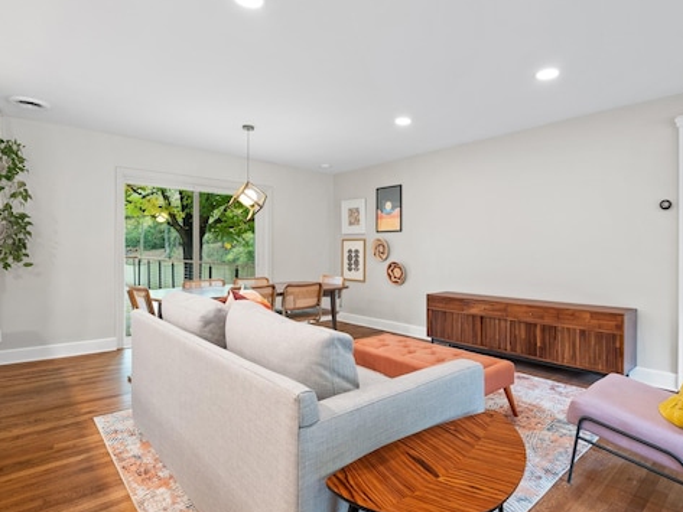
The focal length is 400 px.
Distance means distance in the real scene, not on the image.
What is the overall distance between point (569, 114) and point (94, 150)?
5029mm

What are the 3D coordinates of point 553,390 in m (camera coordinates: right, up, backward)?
(1.80, -1.13, -3.15)

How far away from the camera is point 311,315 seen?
16.5ft

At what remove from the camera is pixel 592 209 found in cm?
363

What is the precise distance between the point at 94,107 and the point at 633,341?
5.33 m

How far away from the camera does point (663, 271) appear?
10.4 feet

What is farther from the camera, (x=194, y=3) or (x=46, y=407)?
(x=46, y=407)

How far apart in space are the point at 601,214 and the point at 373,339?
8.19 feet

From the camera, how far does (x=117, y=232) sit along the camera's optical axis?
4.87 metres

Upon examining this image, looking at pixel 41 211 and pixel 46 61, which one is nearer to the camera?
pixel 46 61

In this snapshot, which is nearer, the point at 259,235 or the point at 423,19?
the point at 423,19

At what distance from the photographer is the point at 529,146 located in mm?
4135

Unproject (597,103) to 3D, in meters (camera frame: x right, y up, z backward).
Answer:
(2.31, 1.38, -3.37)

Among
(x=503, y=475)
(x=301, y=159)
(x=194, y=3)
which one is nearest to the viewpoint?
(x=503, y=475)

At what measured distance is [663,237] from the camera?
3.16m

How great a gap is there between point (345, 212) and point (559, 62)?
13.7 ft

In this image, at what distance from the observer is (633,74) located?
2786mm

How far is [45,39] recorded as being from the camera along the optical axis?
2744mm

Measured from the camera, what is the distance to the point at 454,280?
16.2 feet

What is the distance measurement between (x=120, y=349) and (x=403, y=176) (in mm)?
4145

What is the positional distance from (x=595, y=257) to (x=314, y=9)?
128 inches

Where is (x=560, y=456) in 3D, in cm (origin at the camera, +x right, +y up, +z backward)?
(127, -116, -214)

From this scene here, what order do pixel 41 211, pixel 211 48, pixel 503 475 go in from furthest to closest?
pixel 41 211 → pixel 211 48 → pixel 503 475
